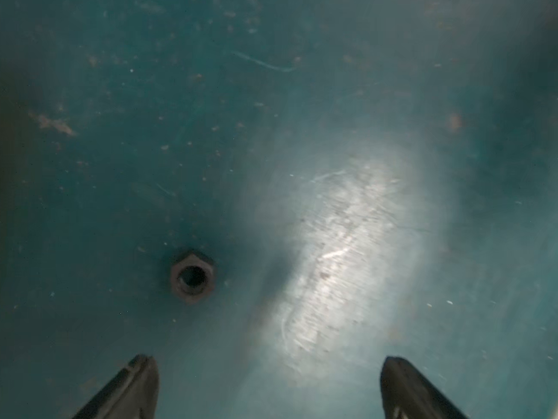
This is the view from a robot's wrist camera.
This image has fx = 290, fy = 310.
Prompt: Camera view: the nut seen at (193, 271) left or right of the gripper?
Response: Left.

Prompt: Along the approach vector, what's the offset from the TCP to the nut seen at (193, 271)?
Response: 3.6 cm.

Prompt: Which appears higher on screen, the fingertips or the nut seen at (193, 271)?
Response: The nut seen at (193, 271).

